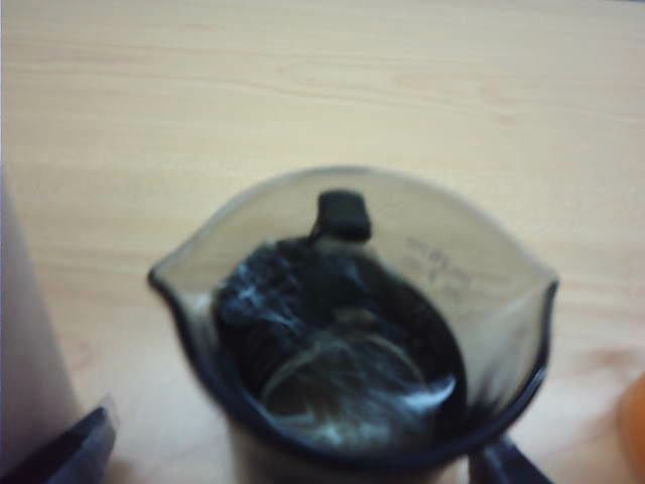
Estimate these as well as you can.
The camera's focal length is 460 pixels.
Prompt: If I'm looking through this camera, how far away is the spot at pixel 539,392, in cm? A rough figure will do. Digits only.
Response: 13

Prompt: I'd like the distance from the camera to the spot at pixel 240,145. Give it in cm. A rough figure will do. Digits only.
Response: 20

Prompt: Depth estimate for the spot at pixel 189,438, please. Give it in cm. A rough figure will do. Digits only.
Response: 11

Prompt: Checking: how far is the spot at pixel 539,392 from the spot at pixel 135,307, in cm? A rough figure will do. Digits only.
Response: 12

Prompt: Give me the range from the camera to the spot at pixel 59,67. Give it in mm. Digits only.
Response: 243

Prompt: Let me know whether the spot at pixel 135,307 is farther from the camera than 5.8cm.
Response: yep

